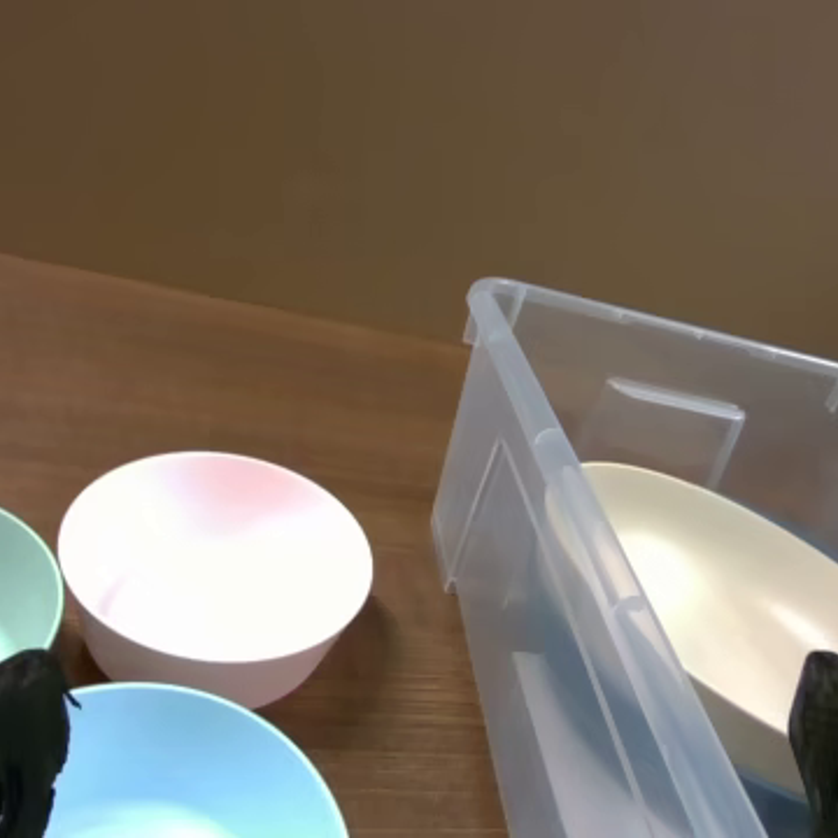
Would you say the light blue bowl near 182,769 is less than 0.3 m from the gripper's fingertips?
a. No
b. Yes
b.

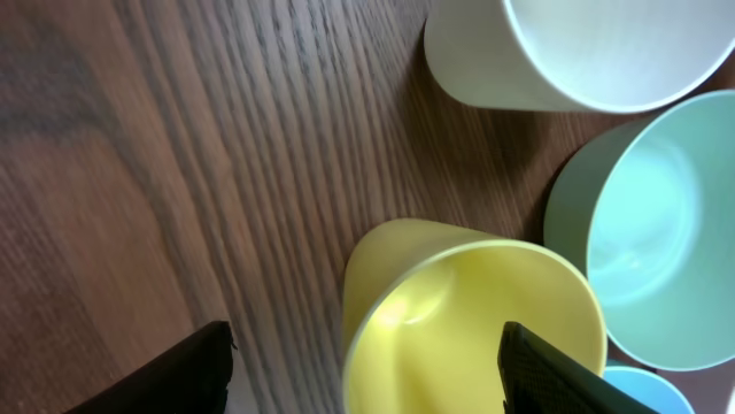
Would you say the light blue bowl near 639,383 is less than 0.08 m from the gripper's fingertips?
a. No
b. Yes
a.

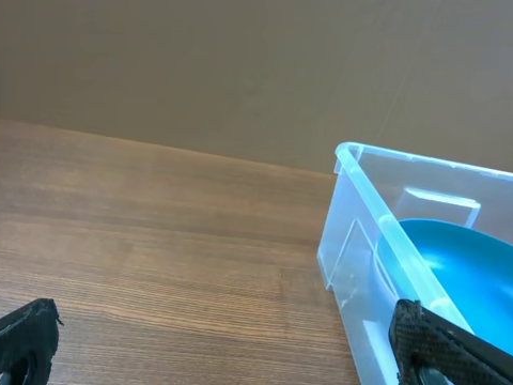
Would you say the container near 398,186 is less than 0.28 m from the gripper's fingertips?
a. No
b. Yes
a.

